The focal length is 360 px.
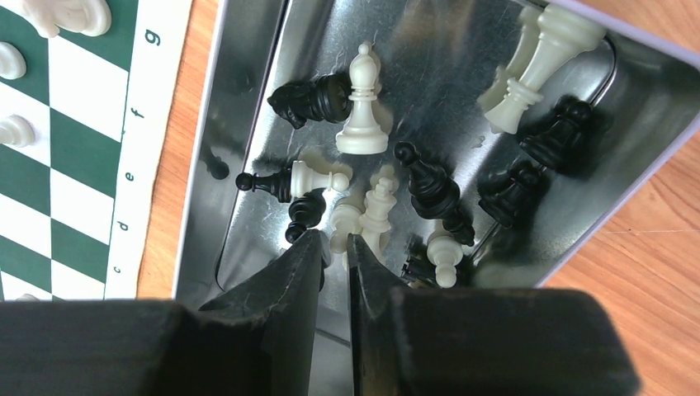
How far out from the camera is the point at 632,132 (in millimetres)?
98

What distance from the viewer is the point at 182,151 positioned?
16.9 centimetres

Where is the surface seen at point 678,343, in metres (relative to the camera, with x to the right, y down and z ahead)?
(0.161, 0.072, 0.171)

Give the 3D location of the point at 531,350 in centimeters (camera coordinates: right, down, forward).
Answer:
(1.6, 1.3, 3.1)

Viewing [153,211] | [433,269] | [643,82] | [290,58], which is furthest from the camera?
[153,211]

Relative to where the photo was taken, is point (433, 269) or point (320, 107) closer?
point (320, 107)

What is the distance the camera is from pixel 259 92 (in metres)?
0.14

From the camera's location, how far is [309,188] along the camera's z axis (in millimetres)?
151

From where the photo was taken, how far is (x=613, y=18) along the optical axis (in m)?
0.07

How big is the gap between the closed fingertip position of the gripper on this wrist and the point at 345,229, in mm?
11

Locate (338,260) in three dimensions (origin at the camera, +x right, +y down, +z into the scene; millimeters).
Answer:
(-4, 33, 182)

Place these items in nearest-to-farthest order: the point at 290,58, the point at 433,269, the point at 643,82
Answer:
the point at 643,82 < the point at 290,58 < the point at 433,269

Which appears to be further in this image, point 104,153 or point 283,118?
point 104,153

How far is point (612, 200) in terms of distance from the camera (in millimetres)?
93

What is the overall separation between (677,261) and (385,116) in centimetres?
14.0

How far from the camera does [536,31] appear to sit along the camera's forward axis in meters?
0.11

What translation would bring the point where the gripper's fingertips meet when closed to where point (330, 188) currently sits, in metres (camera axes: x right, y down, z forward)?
(-0.001, -0.021, 0.005)

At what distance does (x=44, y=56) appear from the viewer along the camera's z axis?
15.6cm

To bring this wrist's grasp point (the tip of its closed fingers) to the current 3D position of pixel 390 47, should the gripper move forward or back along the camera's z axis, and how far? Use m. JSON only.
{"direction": "back", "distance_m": 0.020}

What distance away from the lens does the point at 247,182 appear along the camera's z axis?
15.1cm

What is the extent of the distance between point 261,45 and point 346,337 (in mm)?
163

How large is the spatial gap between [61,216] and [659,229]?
0.30 metres

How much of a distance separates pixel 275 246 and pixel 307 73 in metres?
0.09

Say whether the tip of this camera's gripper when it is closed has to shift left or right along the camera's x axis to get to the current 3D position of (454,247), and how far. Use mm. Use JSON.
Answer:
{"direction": "right", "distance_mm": 54}

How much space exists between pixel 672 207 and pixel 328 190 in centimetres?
13.8

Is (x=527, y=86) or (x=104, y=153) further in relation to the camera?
(x=104, y=153)

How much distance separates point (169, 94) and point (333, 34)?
0.08 metres
